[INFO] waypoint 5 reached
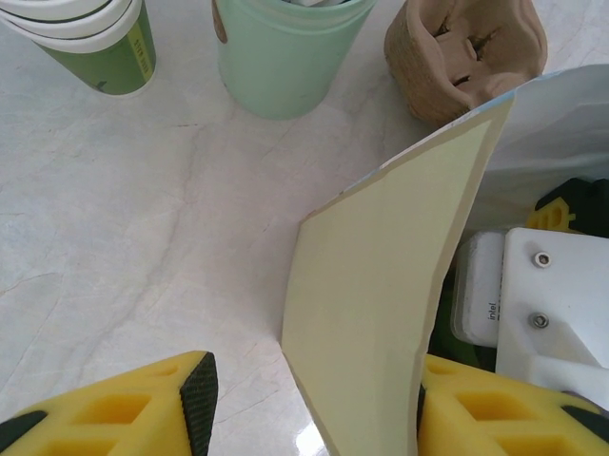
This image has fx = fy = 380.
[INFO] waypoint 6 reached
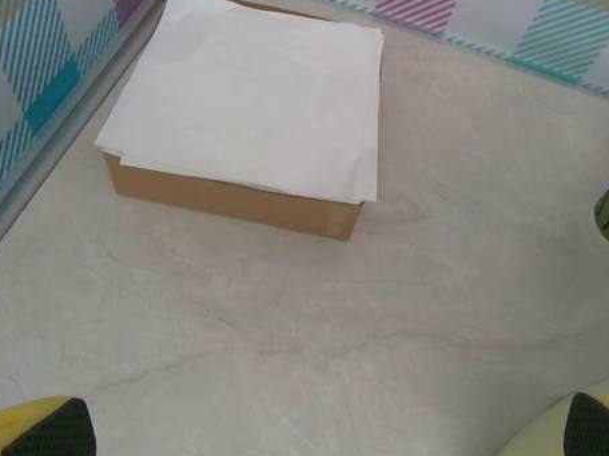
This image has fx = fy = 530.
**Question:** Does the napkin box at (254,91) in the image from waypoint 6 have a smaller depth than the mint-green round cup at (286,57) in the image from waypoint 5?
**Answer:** No.

